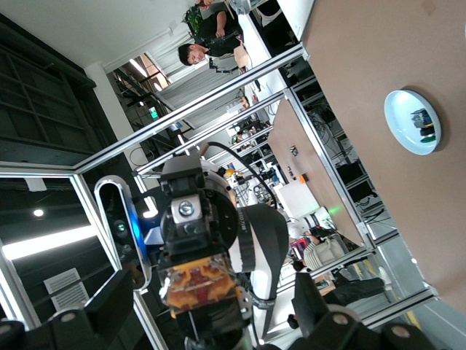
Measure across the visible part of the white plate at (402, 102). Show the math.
Real size: about 17.9 cm
Opposite edges: (387, 95), (436, 144)
Size in the image = sqrt((436 - 387)^2 + (144 - 95)^2) = 69 px
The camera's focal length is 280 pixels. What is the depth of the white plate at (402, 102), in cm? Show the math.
Depth = focal length * real size / size in the image = 280 * 17.9 / 69 = 72.6 cm
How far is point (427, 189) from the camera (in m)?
0.819
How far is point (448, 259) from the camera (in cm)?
89.7
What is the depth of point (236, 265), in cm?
41.7
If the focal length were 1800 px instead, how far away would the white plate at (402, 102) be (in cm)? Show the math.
Depth = focal length * real size / size in the image = 1800 * 17.9 / 69 = 467.0 cm
